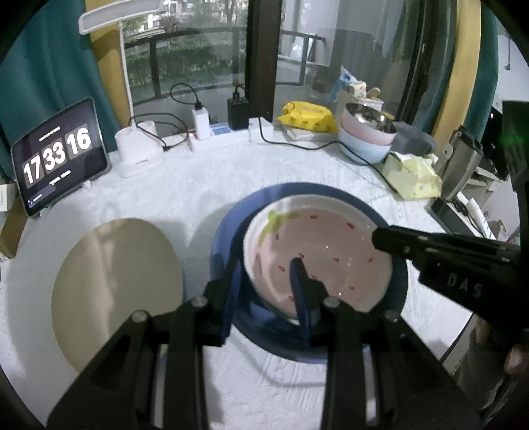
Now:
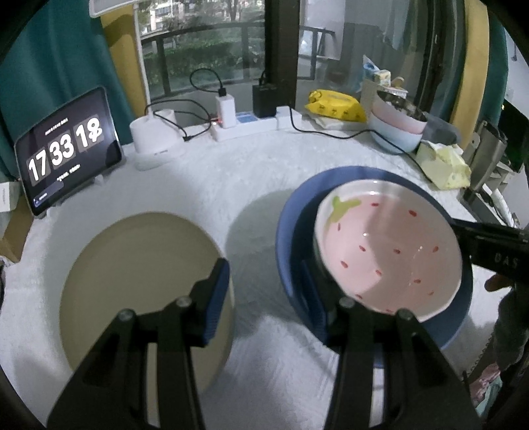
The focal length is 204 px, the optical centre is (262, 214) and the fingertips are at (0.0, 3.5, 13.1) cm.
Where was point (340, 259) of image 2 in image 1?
[278, 264]
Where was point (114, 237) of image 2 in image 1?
[98, 239]
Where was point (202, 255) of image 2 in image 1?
[168, 260]
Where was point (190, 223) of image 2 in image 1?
[159, 230]
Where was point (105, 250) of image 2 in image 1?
[90, 250]
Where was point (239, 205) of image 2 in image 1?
[203, 213]
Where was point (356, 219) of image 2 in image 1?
[295, 230]
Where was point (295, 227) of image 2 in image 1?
[234, 237]
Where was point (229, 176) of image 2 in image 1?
[198, 186]
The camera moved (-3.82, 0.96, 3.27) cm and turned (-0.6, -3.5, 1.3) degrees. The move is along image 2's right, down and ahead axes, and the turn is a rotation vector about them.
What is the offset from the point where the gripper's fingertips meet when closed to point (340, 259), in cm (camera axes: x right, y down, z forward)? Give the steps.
In image 1: (278, 264)
Lens distortion: too large to triangulate
Estimated depth ≈ 16.0 cm
Right of the camera ≈ 6.6 cm
Down from the camera ≈ 3.8 cm
Offset = (right, down, depth) − fingertips = (6.6, 3.8, 16.0) − (0.0, 3.5, 13.1) = (6.6, 0.3, 2.9) cm
Between the fingers? no
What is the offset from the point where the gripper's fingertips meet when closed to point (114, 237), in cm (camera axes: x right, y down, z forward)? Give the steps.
In image 1: (98, 239)
Lens distortion: too large to triangulate
Estimated depth ≈ 18.1 cm
Right of the camera ≈ -16.5 cm
Down from the camera ≈ 2.6 cm
Offset = (right, down, depth) − fingertips = (-16.5, 2.6, 18.1) − (0.0, 3.5, 13.1) = (-16.5, -0.9, 5.0) cm
Between the fingers? no
